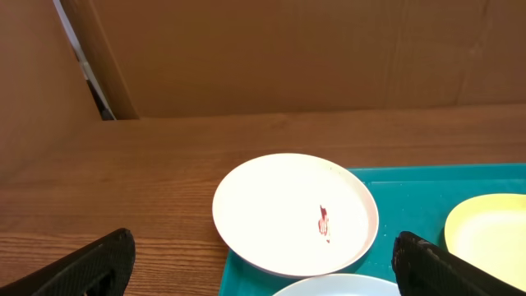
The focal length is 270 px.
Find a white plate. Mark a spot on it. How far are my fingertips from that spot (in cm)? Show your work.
Where the fingertips would meet: at (261, 243), depth ≈ 9.5 cm
White plate: at (276, 193), depth ≈ 34.3 cm
Ahead = object depth - fingertip depth = 34.3 - 9.5 = 24.8 cm
Right of the fingertips ≈ 1.6 cm
Down from the fingertips ≈ 2.4 cm
Distance = √(ahead² + right² + down²) = √(24.8² + 1.6² + 2.4²) = 25.0 cm
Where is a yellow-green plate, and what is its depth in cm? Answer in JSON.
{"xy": [485, 231], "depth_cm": 27.8}
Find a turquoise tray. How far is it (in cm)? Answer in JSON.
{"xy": [417, 192], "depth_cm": 34.3}
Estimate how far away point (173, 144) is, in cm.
53.2
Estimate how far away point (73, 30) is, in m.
0.641
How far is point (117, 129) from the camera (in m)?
0.625
